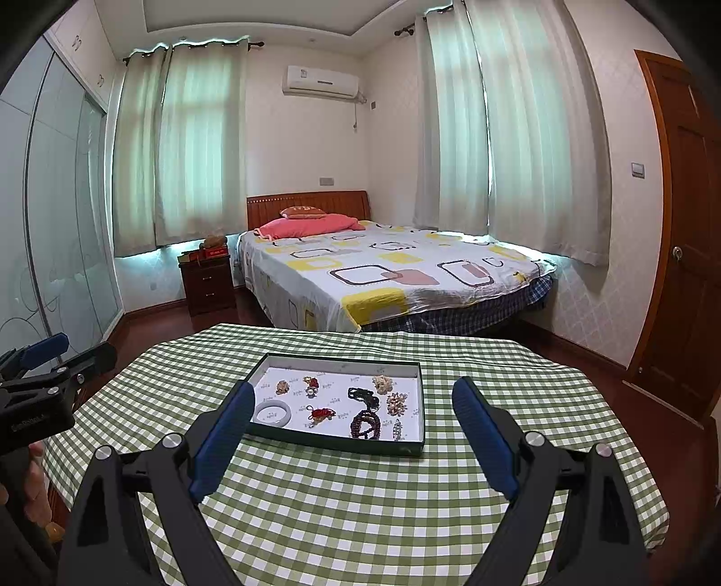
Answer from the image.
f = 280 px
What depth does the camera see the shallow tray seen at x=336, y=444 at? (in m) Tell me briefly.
Approximately 0.37 m.
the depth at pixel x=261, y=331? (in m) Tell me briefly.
Close to 0.82 m.
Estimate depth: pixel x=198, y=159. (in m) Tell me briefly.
1.98 m, roughly.
